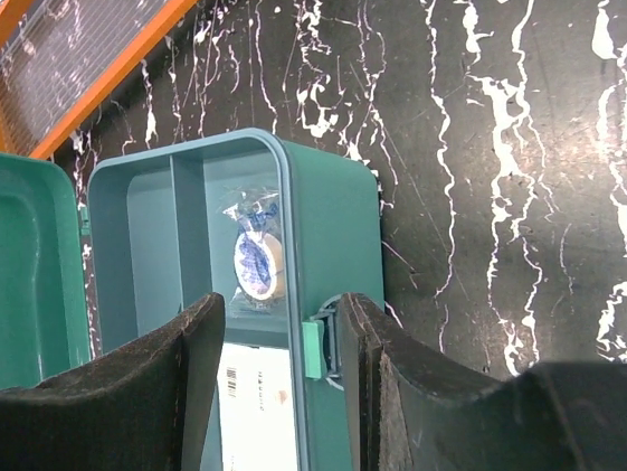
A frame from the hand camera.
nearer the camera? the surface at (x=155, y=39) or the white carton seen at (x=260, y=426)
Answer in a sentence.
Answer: I'd say the white carton seen at (x=260, y=426).
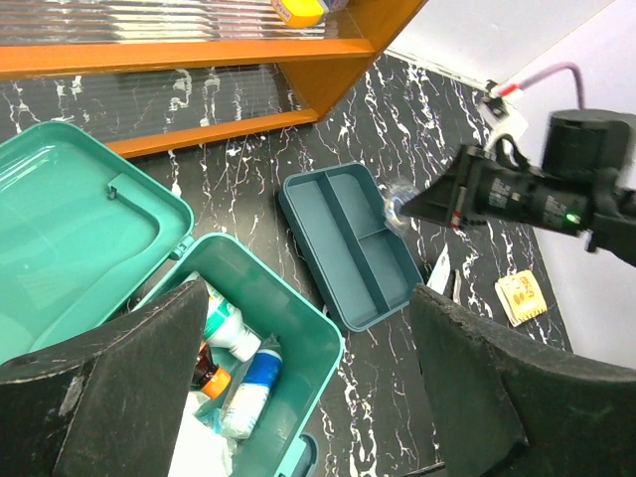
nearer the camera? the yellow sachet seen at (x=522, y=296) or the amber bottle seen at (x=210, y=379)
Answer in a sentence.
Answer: I'd say the amber bottle.
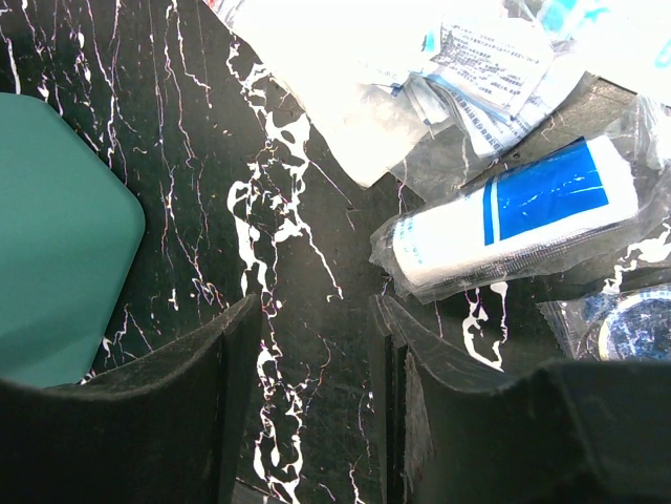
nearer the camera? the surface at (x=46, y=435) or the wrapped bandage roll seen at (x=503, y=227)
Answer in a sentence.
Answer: I'd say the surface at (x=46, y=435).
